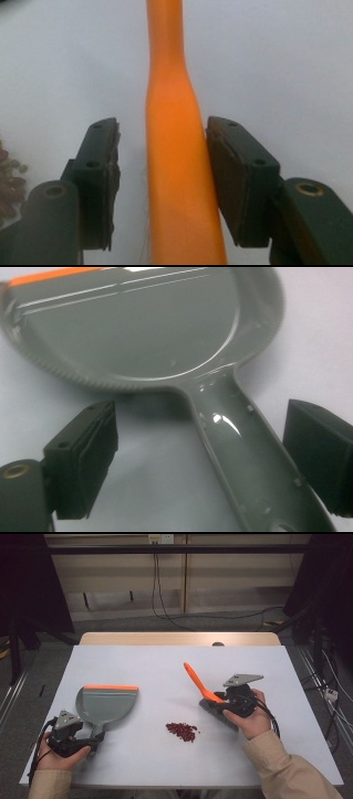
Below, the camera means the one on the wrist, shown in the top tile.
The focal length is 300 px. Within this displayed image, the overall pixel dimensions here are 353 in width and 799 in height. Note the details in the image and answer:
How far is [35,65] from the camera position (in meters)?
0.213

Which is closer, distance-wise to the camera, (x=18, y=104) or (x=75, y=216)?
(x=75, y=216)

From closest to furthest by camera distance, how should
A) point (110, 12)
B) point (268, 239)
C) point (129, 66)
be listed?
point (268, 239) < point (129, 66) < point (110, 12)

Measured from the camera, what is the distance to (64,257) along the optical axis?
1.94 inches

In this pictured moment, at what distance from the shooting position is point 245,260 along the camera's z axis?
154 mm

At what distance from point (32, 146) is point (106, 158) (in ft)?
0.403

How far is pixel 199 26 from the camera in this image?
0.243m

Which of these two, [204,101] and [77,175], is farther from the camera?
[204,101]

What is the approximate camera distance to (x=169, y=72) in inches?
3.98

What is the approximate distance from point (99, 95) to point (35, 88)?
48 mm

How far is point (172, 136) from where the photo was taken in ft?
0.304

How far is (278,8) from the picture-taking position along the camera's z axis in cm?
25.8

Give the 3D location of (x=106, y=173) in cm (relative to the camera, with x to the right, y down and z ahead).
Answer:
(-1.8, 1.0, 7.4)

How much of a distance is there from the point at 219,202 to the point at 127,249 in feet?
0.270

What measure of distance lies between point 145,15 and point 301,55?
12.6 cm

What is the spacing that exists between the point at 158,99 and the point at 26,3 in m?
0.227

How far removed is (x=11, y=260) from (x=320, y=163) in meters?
0.176

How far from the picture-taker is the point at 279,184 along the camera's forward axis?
0.247 feet

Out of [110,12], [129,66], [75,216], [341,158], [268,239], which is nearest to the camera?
[75,216]

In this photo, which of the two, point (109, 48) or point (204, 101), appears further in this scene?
point (109, 48)

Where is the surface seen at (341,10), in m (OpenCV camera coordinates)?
(0.133, -0.100, 0.260)

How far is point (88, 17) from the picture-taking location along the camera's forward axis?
0.801 ft

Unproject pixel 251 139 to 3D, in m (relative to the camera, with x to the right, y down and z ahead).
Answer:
(0.021, 0.002, 0.088)
